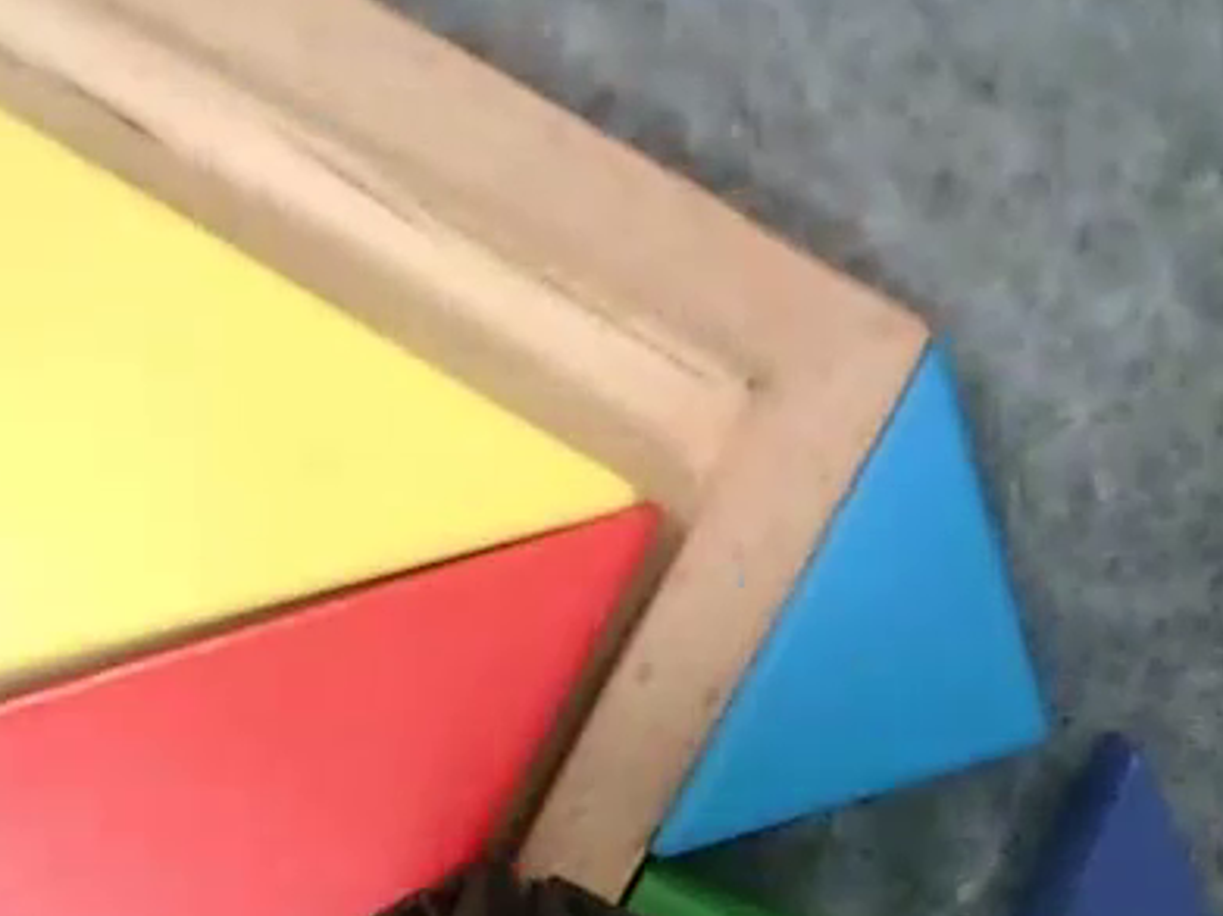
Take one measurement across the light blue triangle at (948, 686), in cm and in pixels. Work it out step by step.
Physical size ≈ 2.5 cm
Edges: (789, 596), (1039, 738)
Apparent size = sqrt((1039 - 789)^2 + (738 - 596)^2) = 288 px
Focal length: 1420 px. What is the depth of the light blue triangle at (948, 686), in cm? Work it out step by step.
Depth = focal length * physical size / apparent size = 1420 * 2.5 / 288 = 12.3 cm
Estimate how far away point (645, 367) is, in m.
0.118
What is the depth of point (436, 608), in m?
0.118
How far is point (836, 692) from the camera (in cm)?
12.0
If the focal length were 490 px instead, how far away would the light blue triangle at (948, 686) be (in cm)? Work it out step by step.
Depth = focal length * physical size / apparent size = 490 * 2.5 / 288 = 4.3 cm
